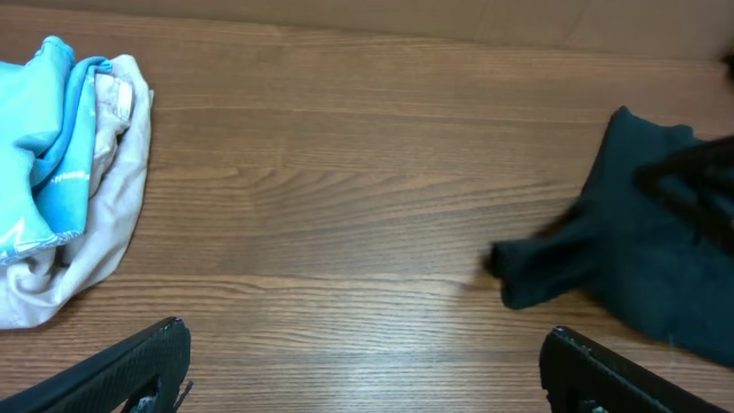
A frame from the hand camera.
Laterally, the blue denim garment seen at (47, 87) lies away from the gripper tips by 0.281 m left.
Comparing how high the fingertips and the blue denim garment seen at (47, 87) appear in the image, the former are lower.
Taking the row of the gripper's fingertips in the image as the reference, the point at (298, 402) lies below it.
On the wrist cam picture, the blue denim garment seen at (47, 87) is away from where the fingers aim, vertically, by 0.024 m up.
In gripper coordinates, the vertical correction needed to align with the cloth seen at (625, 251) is 0.153 m down.
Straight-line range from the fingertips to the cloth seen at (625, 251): 0.428 m.
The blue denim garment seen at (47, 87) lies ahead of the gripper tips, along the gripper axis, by 0.265 m.
